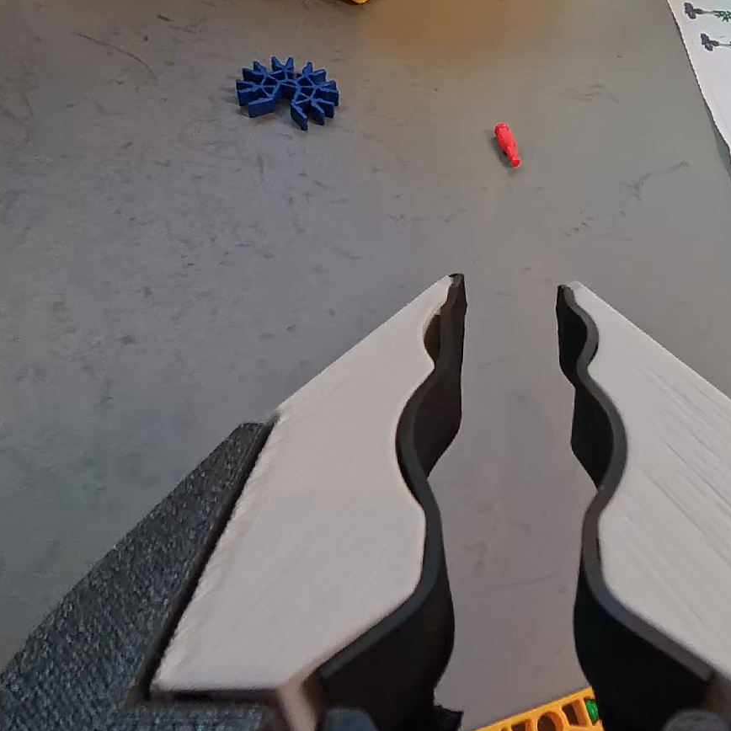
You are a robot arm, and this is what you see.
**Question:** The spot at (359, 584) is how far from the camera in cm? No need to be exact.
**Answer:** 8cm

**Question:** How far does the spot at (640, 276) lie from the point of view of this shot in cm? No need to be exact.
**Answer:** 24cm

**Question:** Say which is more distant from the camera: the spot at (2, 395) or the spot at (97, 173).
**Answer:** the spot at (97, 173)

